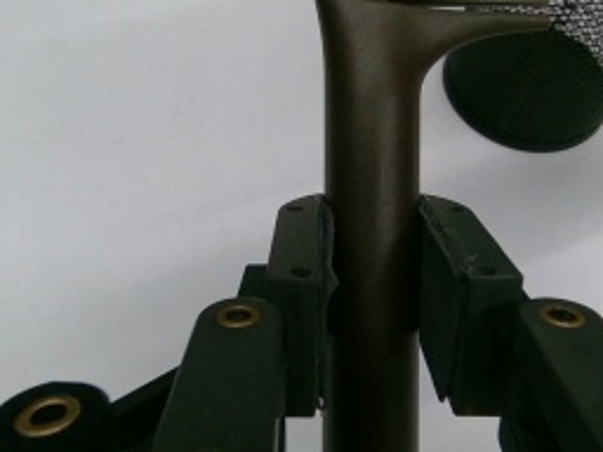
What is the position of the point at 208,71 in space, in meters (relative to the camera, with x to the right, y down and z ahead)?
(-0.045, -0.076, 0.257)

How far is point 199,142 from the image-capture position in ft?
0.78

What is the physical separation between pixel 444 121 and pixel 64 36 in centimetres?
19.4

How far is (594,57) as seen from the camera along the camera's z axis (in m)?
0.18

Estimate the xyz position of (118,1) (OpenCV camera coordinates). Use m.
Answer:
(-0.096, -0.119, 0.280)

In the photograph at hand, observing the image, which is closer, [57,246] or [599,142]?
[57,246]

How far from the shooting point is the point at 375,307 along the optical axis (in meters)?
0.09

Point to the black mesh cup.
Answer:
[566,69]

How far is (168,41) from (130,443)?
9.43 inches

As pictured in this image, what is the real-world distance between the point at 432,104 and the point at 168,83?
12.8 cm

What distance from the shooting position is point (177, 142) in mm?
238

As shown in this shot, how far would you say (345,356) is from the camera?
87 millimetres

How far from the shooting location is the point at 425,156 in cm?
23.4

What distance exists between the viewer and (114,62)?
0.26 meters

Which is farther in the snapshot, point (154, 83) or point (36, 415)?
point (154, 83)

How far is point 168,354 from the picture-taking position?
0.19m

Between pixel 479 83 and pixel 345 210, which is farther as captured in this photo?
pixel 479 83

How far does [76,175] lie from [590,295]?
8.85 inches
